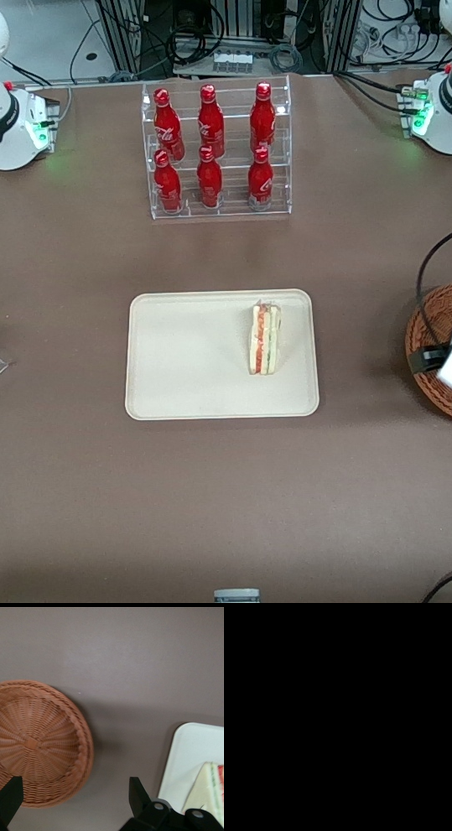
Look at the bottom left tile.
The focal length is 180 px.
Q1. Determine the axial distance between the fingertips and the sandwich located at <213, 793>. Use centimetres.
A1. In the gripper's forward direction, the gap from the tips to the sandwich located at <213, 793> measures 20.0cm.

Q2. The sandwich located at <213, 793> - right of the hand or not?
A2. yes

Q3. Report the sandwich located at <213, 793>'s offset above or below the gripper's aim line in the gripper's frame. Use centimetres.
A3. In gripper coordinates, the vertical delta from the gripper's pointing axis to the sandwich located at <213, 793> is 13.8cm down.

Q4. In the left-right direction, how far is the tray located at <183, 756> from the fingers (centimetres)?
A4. Measured left/right from the fingertips, the tray located at <183, 756> sits 22.4cm right.

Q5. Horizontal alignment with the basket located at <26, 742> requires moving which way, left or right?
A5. The basket located at <26, 742> lies to the gripper's left.

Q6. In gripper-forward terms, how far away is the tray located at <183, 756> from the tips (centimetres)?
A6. In the pointing direction, the distance still to close between the jaws and the tray located at <183, 756> is 23.8cm.

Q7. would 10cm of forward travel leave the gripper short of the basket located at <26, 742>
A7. yes

